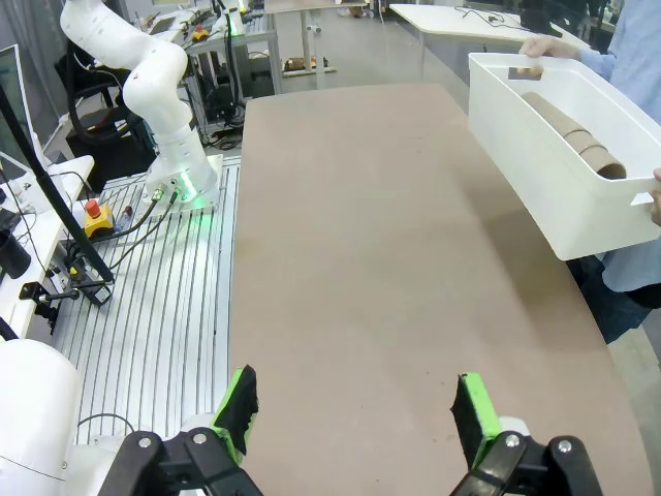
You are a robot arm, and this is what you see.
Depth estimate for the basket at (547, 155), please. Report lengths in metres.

Its depth is about 0.386 m.

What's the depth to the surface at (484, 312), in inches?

Roughly 21.4 in.

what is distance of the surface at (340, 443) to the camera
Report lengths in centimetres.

About 43.7 cm from the camera.

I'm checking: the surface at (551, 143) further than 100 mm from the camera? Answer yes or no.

yes

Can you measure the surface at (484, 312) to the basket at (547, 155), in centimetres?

Roughly 26.4 cm.

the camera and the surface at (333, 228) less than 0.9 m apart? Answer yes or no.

yes

